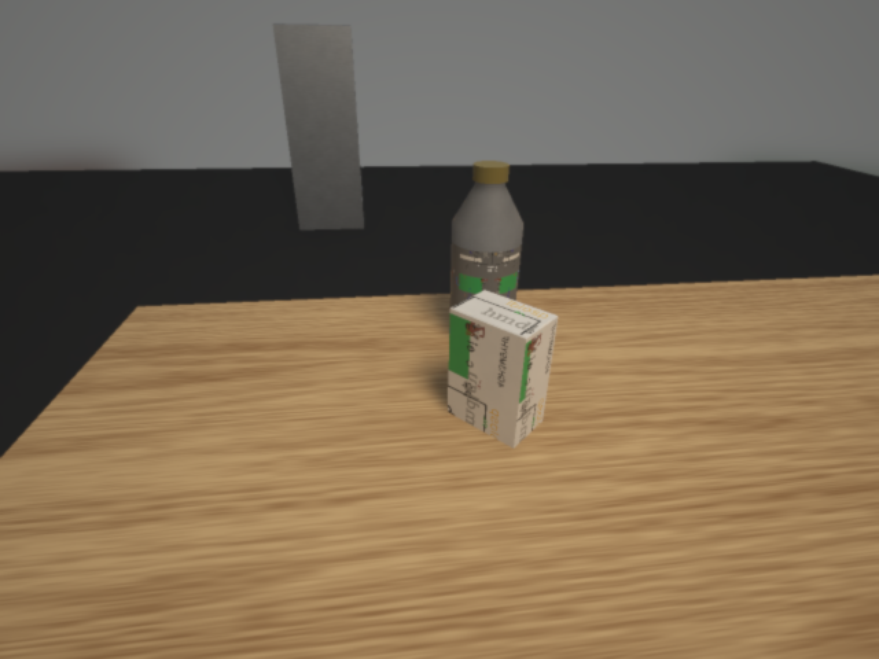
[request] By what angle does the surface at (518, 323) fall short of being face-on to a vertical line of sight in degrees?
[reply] 0
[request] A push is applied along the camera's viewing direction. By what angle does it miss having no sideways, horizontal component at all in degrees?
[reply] 60
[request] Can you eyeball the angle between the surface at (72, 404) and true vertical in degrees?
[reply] 90
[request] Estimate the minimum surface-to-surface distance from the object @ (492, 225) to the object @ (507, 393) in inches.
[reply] 2.5
